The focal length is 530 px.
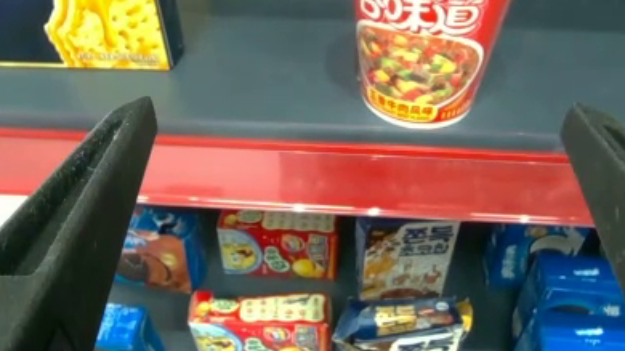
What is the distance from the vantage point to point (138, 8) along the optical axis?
29.6 cm

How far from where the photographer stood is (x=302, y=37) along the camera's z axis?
0.35 metres

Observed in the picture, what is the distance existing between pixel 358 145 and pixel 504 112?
0.286 feet

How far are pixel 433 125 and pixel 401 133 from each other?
0.02 meters

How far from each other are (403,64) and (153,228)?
0.43m

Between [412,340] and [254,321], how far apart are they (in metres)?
0.17

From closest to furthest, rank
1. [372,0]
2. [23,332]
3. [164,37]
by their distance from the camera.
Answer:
[23,332]
[372,0]
[164,37]

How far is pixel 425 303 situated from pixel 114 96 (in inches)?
13.09

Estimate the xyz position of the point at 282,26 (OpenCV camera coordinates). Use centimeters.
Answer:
(-2.1, -10.5, 36.4)

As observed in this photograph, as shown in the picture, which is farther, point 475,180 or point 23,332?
point 475,180

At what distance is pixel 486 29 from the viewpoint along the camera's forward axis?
0.25 m

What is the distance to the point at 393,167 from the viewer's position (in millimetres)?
283

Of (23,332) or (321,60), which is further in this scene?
(321,60)

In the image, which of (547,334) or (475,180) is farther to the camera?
(547,334)

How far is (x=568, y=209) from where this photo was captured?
288mm

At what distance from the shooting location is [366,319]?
47.7 cm

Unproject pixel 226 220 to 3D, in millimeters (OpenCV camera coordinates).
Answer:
(-101, 53, 628)

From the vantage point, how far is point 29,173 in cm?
30.2

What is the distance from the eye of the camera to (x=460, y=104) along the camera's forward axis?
11.11 inches

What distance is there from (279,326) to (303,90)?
0.32 m

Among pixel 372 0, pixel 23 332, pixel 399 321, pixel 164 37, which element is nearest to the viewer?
pixel 23 332

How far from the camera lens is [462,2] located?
0.23 m

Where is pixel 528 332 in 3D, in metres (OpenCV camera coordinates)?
(0.218, 0.158, 0.534)
